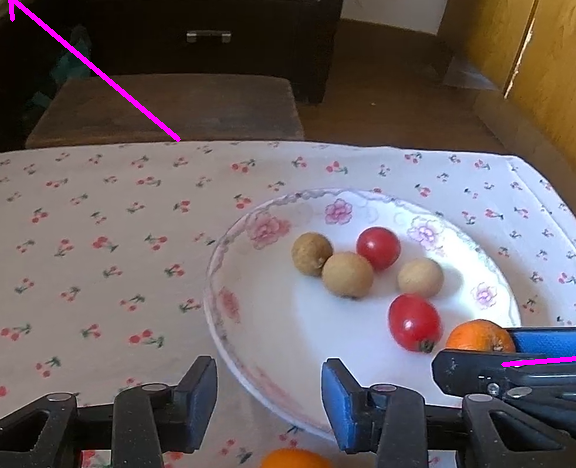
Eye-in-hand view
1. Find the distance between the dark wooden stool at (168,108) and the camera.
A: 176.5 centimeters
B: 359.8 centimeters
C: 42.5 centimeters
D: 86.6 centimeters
C
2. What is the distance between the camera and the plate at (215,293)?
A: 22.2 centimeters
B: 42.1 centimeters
A
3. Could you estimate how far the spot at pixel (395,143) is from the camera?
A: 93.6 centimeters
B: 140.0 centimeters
A
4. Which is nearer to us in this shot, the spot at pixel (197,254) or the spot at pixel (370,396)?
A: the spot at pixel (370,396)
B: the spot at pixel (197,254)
A
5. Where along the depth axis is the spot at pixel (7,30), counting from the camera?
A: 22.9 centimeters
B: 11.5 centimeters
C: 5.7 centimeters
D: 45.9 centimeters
D
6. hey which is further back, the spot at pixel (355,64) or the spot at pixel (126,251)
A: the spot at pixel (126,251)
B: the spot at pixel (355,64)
B
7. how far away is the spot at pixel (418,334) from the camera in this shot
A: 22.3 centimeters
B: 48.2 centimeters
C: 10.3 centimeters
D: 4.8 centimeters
A
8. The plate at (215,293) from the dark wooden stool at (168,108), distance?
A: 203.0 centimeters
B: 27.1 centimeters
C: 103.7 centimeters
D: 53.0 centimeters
B
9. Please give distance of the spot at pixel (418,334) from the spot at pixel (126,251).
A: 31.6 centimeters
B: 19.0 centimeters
B
